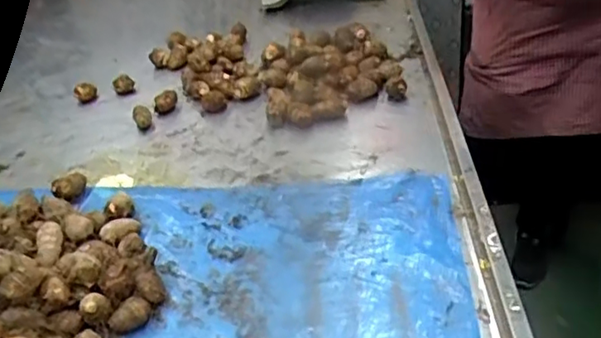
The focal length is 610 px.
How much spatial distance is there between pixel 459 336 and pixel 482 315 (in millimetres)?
40

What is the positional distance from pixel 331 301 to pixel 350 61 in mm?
528

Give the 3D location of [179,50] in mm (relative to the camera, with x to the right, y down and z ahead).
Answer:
(-246, -239, 1229)

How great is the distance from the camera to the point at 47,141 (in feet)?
3.497

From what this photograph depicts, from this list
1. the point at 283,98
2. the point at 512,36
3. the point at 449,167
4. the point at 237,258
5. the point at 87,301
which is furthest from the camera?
the point at 512,36

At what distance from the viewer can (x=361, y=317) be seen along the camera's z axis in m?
0.691

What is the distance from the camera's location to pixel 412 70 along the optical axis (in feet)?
3.564

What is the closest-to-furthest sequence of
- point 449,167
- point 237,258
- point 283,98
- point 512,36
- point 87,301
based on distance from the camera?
point 87,301, point 237,258, point 449,167, point 283,98, point 512,36

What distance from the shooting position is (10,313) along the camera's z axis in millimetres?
651

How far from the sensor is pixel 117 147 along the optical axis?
1016 mm

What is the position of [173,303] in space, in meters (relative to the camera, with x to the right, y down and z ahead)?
(-0.155, 0.164, 0.737)

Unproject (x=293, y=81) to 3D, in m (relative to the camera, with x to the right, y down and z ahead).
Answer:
(-0.013, -0.158, 1.094)

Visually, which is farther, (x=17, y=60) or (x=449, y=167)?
(x=17, y=60)

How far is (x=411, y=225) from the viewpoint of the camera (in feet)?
2.638

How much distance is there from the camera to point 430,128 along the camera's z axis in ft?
3.267

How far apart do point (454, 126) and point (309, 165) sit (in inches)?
9.58

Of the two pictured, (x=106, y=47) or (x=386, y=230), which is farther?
(x=106, y=47)

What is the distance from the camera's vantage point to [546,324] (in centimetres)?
162.1

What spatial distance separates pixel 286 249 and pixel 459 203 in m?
0.243

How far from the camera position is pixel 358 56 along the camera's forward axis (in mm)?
1113

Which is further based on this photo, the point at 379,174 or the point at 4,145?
the point at 4,145

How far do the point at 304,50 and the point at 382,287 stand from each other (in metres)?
0.537

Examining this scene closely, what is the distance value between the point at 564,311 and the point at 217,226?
3.793 ft
